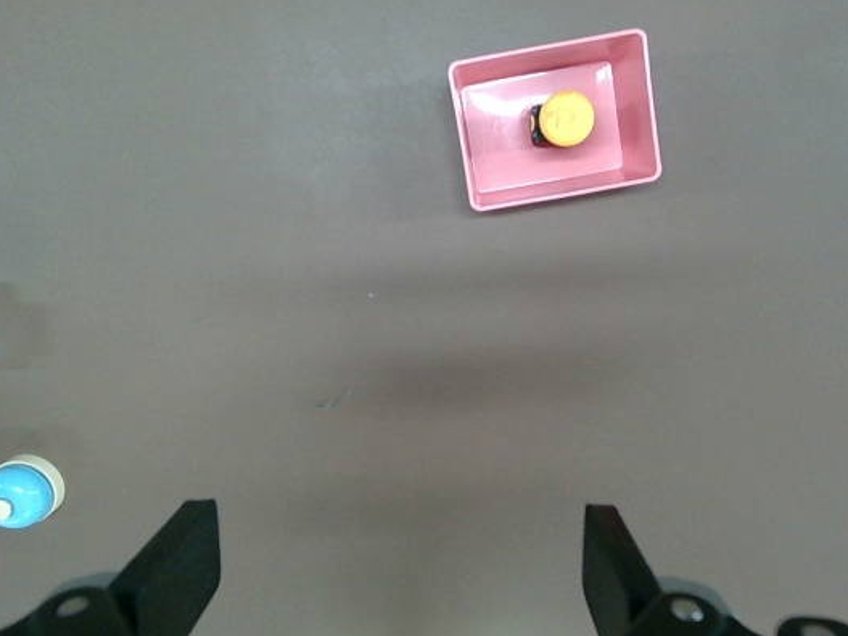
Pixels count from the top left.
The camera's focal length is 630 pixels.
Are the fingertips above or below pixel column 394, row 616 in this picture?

The fingertips appear above pixel column 394, row 616 in the picture.

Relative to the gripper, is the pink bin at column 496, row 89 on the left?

nope

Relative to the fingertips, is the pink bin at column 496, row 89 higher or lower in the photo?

In the photo, the pink bin at column 496, row 89 appears higher than the fingertips.

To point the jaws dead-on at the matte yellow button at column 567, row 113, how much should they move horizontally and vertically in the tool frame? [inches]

Go 3.8 in to the right and 6.1 in up.

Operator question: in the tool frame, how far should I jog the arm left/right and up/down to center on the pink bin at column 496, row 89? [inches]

To center the pink bin at column 496, row 89 on the tool axis, the gripper moves 2.1 in to the right and 7.3 in up.

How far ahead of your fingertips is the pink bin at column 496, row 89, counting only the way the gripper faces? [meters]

0.371 m from the fingertips.

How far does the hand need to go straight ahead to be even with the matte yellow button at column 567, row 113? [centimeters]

That'd be 29.5 cm.

